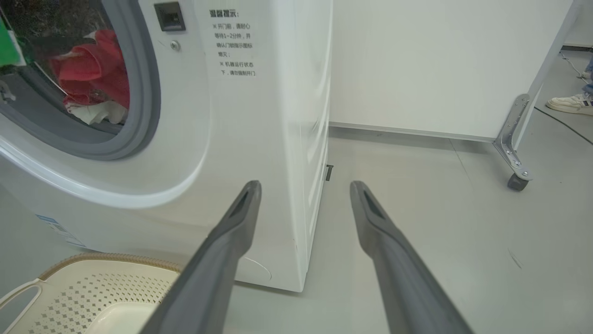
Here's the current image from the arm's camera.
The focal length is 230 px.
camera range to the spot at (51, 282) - 34 cm
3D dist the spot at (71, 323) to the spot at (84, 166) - 28 cm
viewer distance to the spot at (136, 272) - 37 cm
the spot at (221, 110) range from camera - 20 cm
